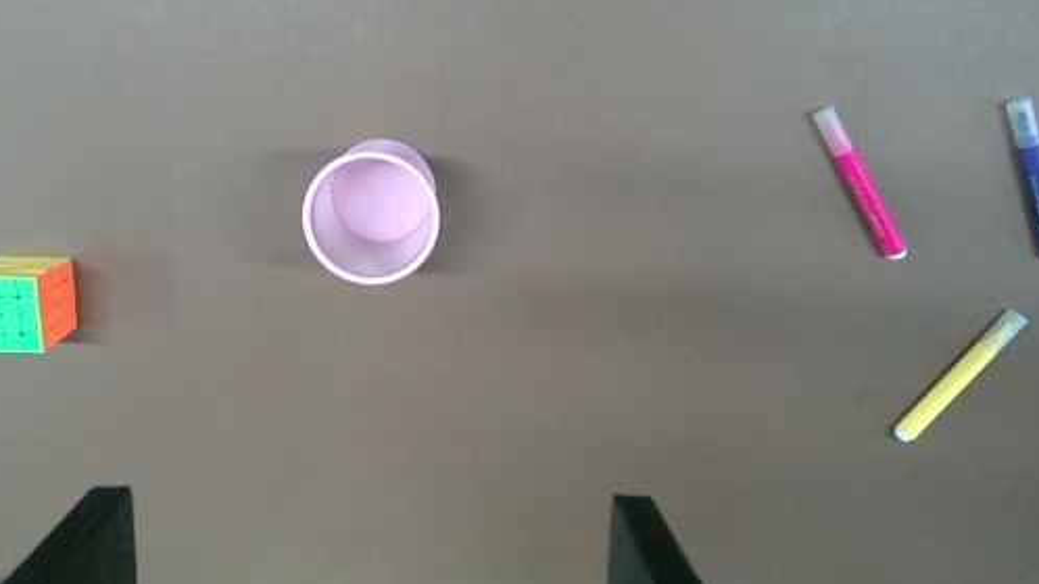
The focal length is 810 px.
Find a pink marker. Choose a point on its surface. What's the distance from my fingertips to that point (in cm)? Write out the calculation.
Where the fingertips would meet: at (372, 543), depth ≈ 16.4 cm
Pink marker: at (850, 165), depth ≈ 59.9 cm
Forward = object depth - fingertip depth = 59.9 - 16.4 = 43.5 cm
Right of the fingertips ≈ 32.9 cm
Down from the fingertips ≈ -11.6 cm
Total distance = √(forward² + right² + down²) = √(43.5² + 32.9² + (-11.6)²) = 55.8 cm
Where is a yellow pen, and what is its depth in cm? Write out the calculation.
Pixel: (985, 349)
Edge pixels: (898, 439), (1020, 313)
Size in pixels = √((1020 - 898)² + (439 - 313)²) = 175 px
Actual size ≈ 13.4 cm
Distance = focal length · actual size / size in pixels = 810 · 13.4 / 175 = 62.0 cm
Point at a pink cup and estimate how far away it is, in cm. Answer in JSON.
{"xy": [368, 209], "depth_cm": 62.0}
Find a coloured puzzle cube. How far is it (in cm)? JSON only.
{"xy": [15, 297], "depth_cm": 59.5}
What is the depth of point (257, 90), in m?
0.611
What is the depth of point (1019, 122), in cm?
59.0
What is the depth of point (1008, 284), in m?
0.625
